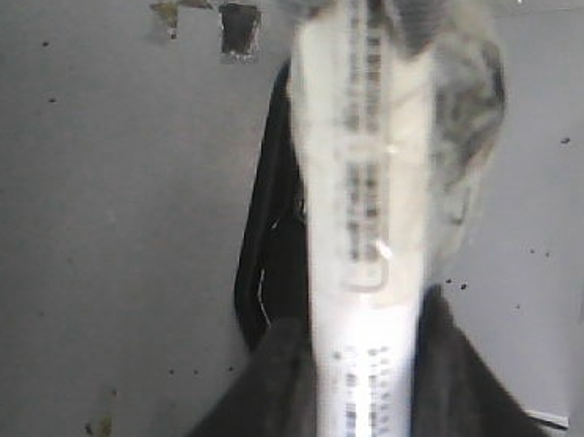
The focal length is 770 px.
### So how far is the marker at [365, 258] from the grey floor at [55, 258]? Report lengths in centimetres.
Roughly 95.1 cm

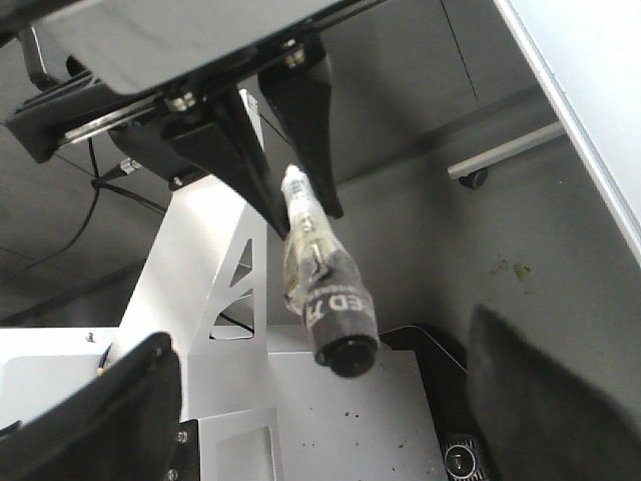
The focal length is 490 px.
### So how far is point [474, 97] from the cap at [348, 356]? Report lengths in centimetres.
Roughly 108.1 cm

